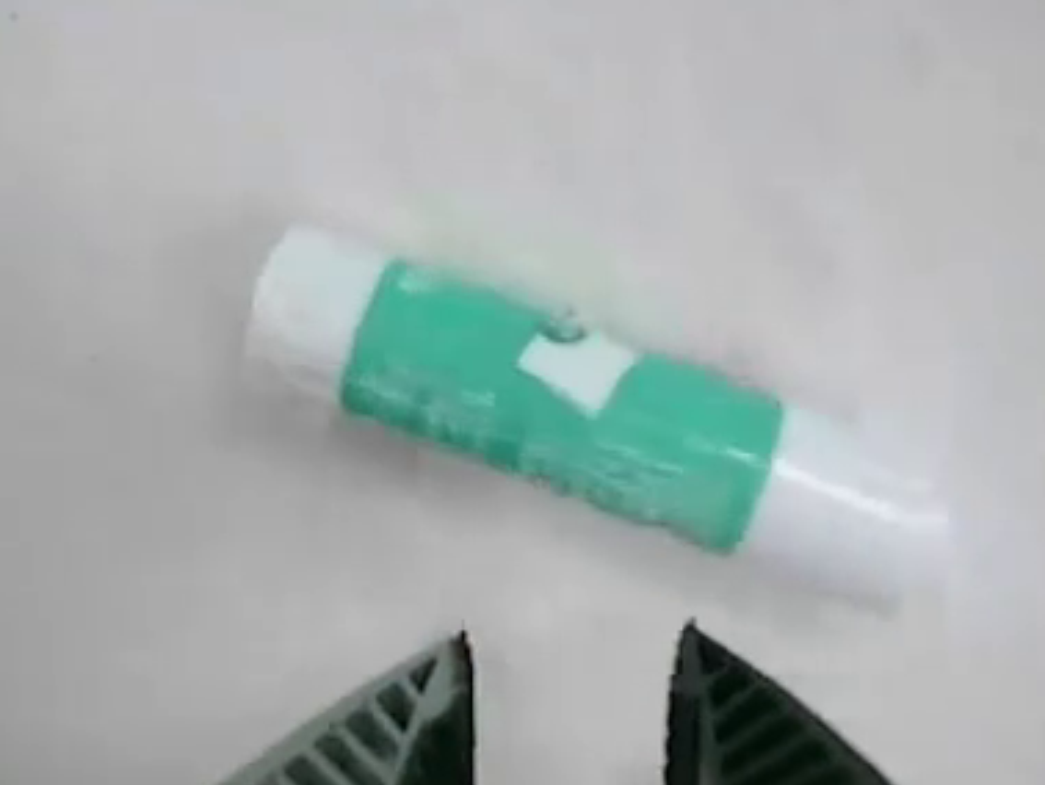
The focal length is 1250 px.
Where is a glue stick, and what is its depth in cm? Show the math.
Position in the image: (664, 440)
Edges: (255, 285), (939, 547)
Span in the image = √((939 − 255)² + (547 − 285)²) = 732 px
Real span ≈ 8.6 cm
Distance = focal length × real span / span in the image = 1250 × 8.6 / 732 = 14.7 cm
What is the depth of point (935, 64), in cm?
14.3
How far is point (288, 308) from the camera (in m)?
0.146
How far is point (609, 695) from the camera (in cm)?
16.8
